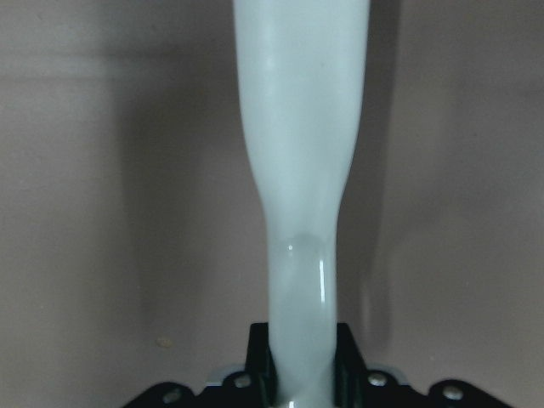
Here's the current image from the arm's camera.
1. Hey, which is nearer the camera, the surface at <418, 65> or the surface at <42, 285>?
the surface at <418, 65>
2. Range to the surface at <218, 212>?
about 0.198m
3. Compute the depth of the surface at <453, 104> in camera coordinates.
about 0.176m
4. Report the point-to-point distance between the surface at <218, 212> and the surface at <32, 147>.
about 0.094m
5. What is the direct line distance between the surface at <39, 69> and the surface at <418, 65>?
about 0.169m
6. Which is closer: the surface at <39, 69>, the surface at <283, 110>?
the surface at <283, 110>
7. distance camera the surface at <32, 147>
about 0.190m
